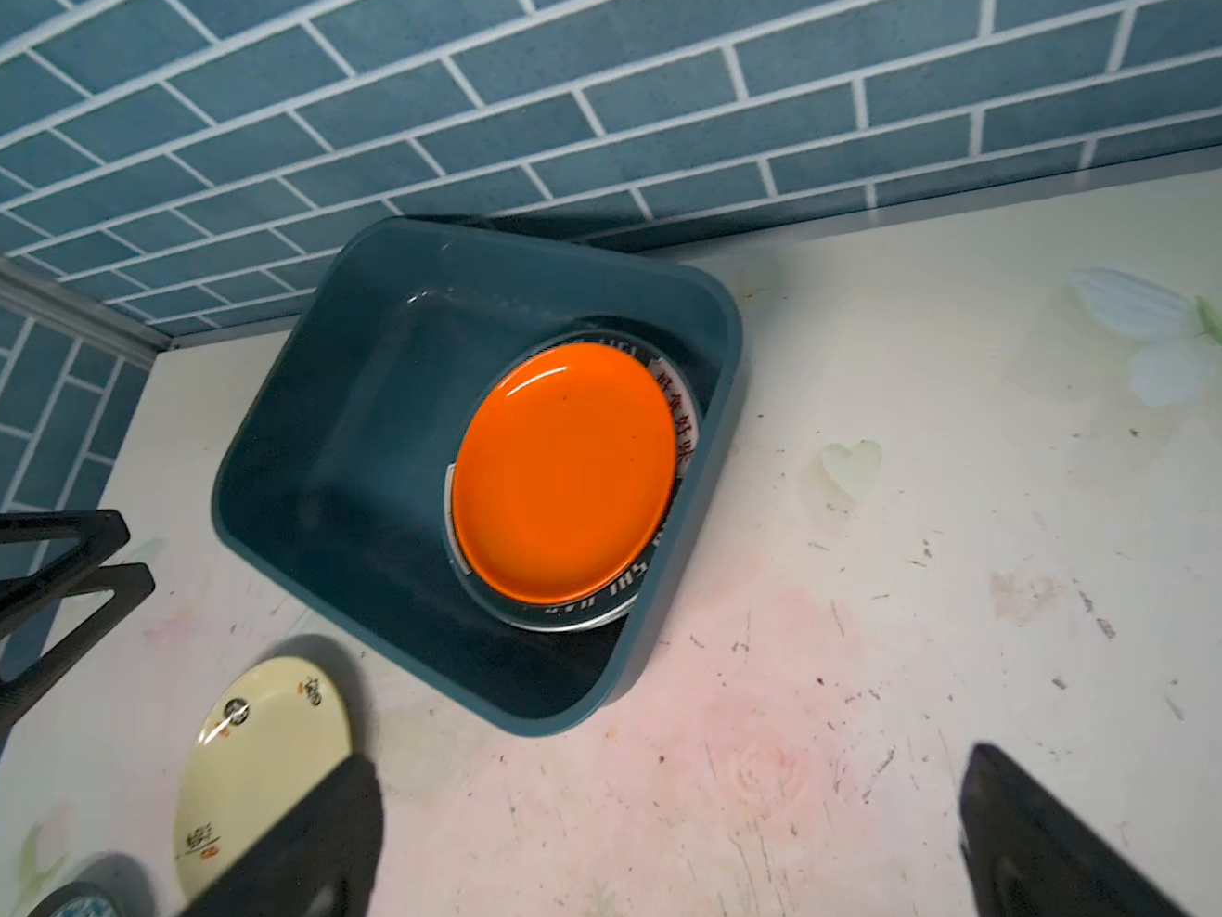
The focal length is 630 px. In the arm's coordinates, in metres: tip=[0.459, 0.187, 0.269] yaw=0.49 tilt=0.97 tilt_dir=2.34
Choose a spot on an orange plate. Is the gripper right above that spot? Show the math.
Orange plate: pixel (567, 450)
Spot straight below the gripper: (852, 757)
Offset right in the image ≈ -0.151 m
Offset up in the image ≈ 0.161 m
Image right, in the arm's axes = (cos(yaw), sin(yaw)) = (cos(0.49), sin(0.49)) = (0.882, 0.471)
Image up, in the arm's axes = (-sin(yaw), cos(yaw)) = (-0.471, 0.882)
Move = offset right × image right + offset up × image up = -0.151 × (0.882, 0.471) + 0.161 × (-0.471, 0.882) = (-0.209, 0.071) m
Target = tip + move = (0.459, 0.187) + (-0.209, 0.071) = (0.250, 0.258) m
Distance to move = √((-0.209)² + 0.071²) = 0.221 m
Lined up (within 0.02 m)? 0.221 ≥ 0.02, so no
